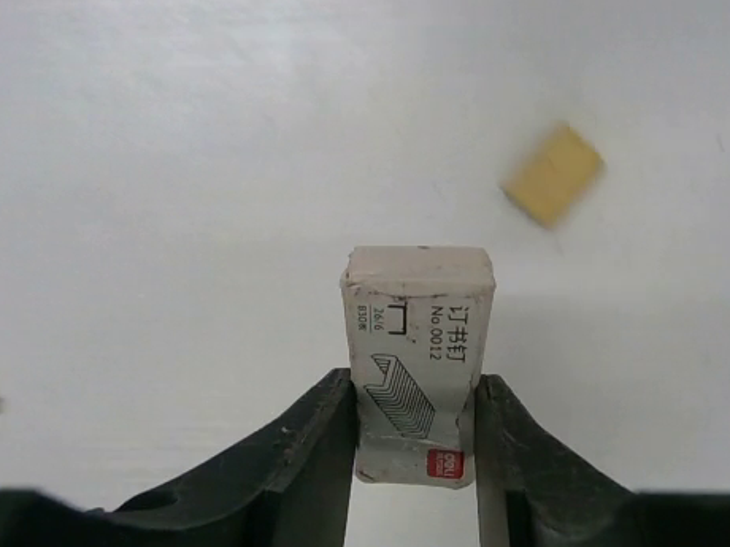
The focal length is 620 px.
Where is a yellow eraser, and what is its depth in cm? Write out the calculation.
Position in the image: (564, 165)
Edges: (524, 209), (588, 143)
Apparent size = √((588 − 524)² + (209 − 143)²) = 92 px
True size ≈ 3.2 cm
Depth = focal length × true size ÷ apparent size = 620 × 3.2 ÷ 92 = 21.6 cm
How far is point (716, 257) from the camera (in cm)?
24.3
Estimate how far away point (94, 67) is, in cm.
22.0
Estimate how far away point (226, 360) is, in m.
0.24
